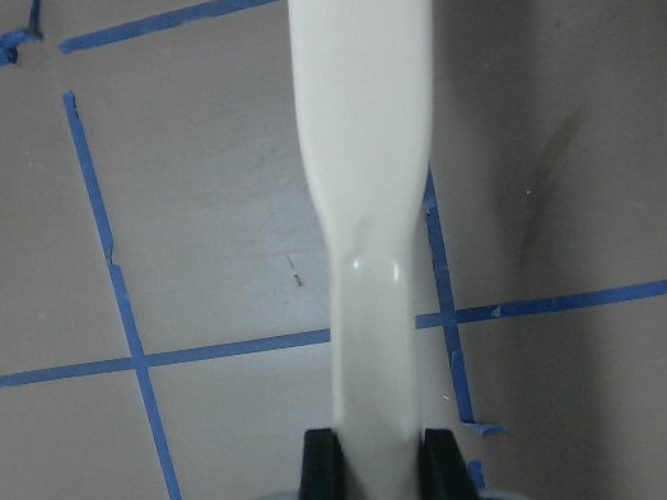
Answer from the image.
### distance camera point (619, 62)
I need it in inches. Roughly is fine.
15 inches

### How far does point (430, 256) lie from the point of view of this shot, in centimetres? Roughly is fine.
41 centimetres

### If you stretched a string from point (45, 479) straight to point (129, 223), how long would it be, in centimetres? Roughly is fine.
24 centimetres

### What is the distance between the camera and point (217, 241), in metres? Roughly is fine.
0.43 metres

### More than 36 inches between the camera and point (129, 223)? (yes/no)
no

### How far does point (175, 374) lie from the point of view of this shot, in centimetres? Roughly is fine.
46 centimetres

